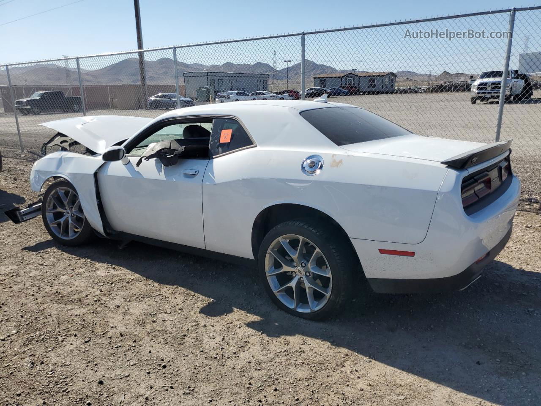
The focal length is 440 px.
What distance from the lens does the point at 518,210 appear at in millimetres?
5648

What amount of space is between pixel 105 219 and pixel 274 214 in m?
1.98

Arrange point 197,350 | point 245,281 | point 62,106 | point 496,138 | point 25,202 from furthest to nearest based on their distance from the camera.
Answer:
point 62,106
point 25,202
point 496,138
point 245,281
point 197,350

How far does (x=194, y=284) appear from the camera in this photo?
4027 millimetres

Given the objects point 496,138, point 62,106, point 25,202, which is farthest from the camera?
point 62,106

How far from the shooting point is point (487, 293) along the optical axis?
367 cm

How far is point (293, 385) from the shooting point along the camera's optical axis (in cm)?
263

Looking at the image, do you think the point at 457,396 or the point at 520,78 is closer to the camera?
the point at 457,396

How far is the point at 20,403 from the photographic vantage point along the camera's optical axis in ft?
8.32

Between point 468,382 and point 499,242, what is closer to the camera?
point 468,382

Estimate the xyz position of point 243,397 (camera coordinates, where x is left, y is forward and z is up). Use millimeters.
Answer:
(155, 2547, -1121)

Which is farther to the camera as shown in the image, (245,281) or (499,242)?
(245,281)

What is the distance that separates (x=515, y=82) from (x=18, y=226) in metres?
7.23

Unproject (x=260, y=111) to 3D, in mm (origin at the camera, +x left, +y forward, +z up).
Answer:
(78, 3629, 756)

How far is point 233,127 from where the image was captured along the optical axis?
12.0 feet

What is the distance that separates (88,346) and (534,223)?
4.88 m

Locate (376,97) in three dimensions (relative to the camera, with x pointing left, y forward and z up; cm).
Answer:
(-167, 697, 166)

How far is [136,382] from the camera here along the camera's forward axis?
270 centimetres

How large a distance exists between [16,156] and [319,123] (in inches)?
441

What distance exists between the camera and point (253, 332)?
3.22m

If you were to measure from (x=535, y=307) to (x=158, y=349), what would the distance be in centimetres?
287

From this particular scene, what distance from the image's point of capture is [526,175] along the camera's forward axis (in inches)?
280

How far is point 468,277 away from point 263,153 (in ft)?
5.45
